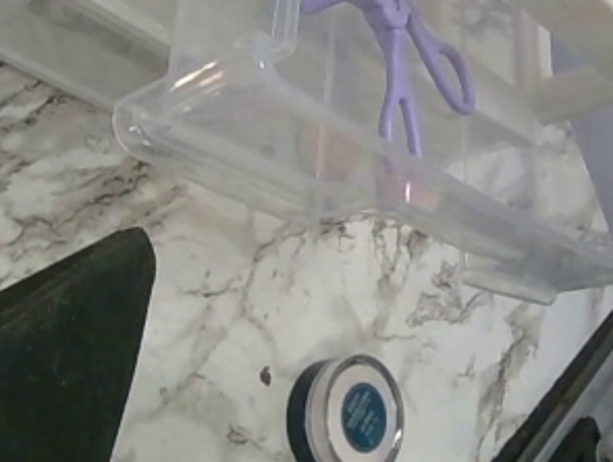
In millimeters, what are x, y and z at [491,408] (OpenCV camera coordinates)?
(127, 122, 562)

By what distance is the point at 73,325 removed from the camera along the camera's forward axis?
125 mm

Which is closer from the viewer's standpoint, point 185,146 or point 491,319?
point 185,146

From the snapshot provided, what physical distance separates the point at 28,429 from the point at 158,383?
27.6 centimetres

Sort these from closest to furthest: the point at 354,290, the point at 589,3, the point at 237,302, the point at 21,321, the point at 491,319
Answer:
the point at 21,321 < the point at 589,3 < the point at 237,302 < the point at 354,290 < the point at 491,319

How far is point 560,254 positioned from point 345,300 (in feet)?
0.60

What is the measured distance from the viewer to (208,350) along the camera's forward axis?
40.7cm

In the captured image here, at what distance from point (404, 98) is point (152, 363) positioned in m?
0.17

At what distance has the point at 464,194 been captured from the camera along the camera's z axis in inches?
9.66

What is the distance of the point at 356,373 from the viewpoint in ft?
1.44

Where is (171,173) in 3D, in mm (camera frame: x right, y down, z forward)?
(-65, -29, 412)

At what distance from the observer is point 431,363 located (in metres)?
0.53

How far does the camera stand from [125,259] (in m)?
0.14

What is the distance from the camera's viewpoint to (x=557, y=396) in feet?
2.06

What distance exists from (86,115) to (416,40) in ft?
0.53

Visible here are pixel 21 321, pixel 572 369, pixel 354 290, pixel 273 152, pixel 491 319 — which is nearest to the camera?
pixel 21 321

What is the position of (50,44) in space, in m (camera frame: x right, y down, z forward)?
(-0.108, -0.080, 0.358)

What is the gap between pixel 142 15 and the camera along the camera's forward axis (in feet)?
1.05

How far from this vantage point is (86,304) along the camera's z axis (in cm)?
12.9

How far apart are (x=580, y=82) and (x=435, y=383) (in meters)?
0.23

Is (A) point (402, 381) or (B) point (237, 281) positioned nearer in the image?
(B) point (237, 281)

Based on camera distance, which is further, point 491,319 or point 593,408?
point 593,408

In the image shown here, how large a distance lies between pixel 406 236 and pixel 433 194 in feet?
0.95
